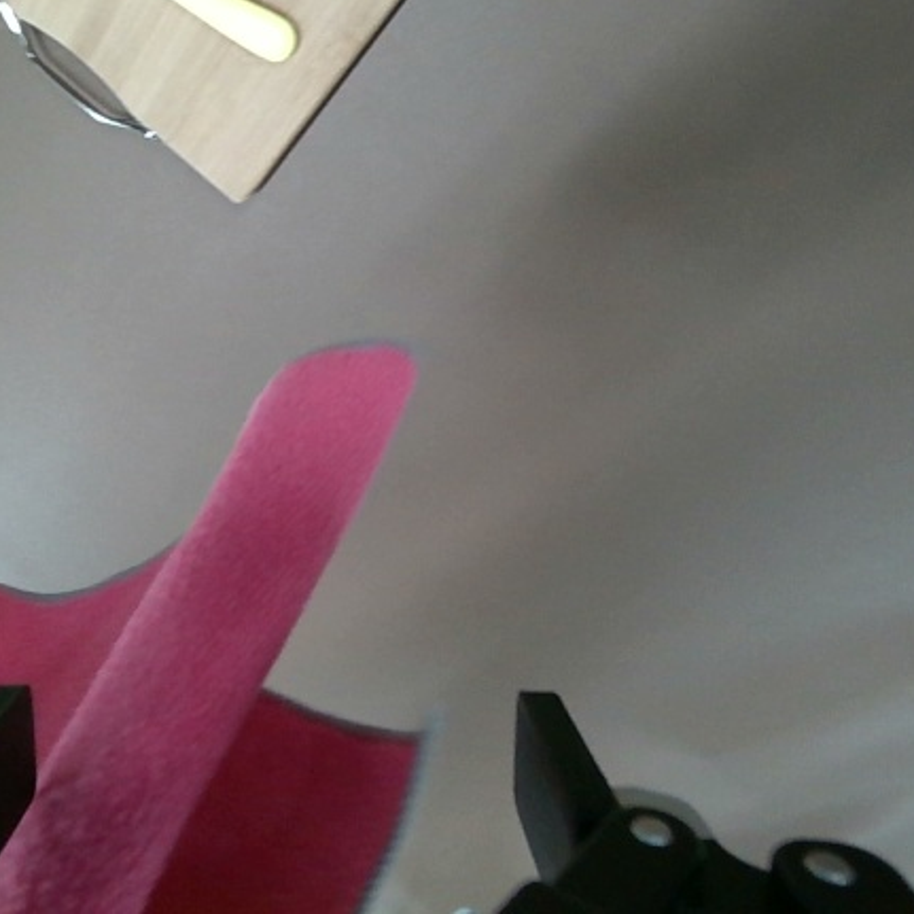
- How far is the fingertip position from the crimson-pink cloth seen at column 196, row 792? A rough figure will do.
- ~2 centimetres
